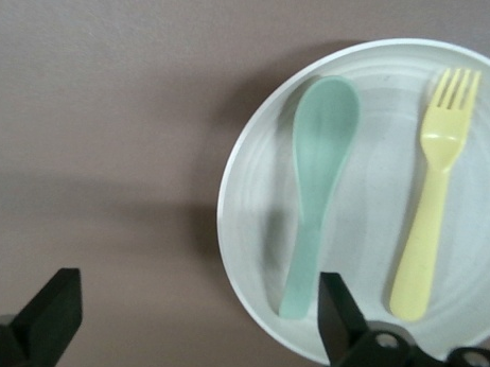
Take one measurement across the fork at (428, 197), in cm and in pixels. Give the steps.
Actual size ~ 16.2 cm
Endpoints: (400, 319), (458, 69)
Size in pixels = sqrt((458 - 400)**2 + (319 - 69)**2) = 257 px
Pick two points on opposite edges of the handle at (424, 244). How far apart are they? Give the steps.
Actual size ~ 1.8 cm
Endpoints: (407, 241), (437, 247)
Size in pixels = sqrt((437 - 407)**2 + (247 - 241)**2) = 31 px
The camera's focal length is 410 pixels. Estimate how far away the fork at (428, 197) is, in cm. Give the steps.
Depth = focal length * actual size / size in pixels = 410 * 16.2 / 257 = 25.8 cm
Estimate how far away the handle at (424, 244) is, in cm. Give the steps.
Depth = focal length * actual size / size in pixels = 410 * 1.8 / 31 = 23.8 cm
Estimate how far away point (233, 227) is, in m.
0.248
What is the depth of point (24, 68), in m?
0.235
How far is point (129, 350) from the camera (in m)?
0.272
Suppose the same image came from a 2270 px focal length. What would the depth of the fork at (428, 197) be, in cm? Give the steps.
Depth = focal length * actual size / size in pixels = 2270 * 16.2 / 257 = 143.1 cm
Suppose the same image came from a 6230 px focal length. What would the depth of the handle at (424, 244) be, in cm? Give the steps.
Depth = focal length * actual size / size in pixels = 6230 * 1.8 / 31 = 361.7 cm
